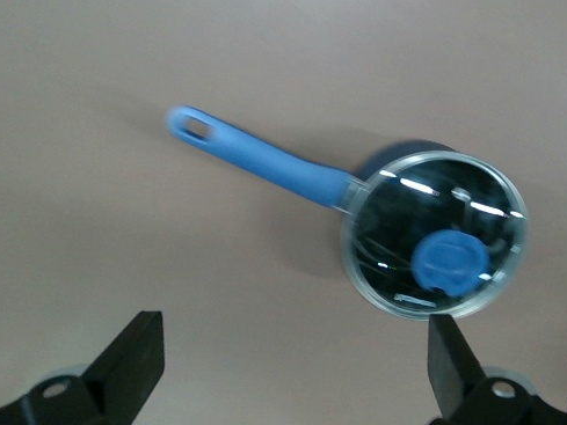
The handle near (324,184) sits 24.7 cm from the gripper's fingertips.
